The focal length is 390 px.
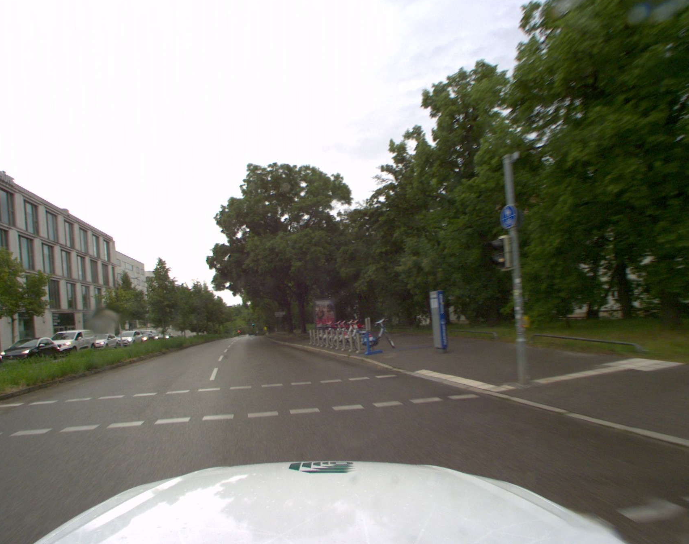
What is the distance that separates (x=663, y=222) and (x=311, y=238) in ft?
55.4

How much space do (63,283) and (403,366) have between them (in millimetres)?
49909

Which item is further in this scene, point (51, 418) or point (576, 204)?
point (576, 204)

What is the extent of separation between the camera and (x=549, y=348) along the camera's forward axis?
11.0 metres

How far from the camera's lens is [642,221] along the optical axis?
12.5 metres

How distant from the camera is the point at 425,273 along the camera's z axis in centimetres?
1771

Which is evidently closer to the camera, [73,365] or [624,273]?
[73,365]

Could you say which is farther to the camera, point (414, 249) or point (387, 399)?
point (414, 249)

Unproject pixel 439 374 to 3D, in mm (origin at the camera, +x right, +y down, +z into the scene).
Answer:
(2111, 2293, 8822)

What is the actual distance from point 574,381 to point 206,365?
36.5 feet

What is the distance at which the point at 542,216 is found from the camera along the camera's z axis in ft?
42.2

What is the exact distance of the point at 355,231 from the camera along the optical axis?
22039 mm

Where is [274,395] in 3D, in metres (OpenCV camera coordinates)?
(-1.40, 2.41, 7.48)

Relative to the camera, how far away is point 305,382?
29.5ft

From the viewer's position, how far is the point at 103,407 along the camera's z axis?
272 inches

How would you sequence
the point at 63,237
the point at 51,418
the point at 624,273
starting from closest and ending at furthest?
the point at 51,418 < the point at 624,273 < the point at 63,237

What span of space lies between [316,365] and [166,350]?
1604 cm

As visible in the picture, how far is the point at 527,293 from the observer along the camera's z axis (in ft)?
52.3

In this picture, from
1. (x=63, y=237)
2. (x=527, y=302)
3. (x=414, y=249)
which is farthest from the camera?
(x=63, y=237)

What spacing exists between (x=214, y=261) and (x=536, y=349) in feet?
79.9

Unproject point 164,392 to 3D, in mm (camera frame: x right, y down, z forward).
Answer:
(-4045, 2655, 8290)

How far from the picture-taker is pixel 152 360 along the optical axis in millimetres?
18511

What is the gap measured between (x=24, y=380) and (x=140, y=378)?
2.81 m
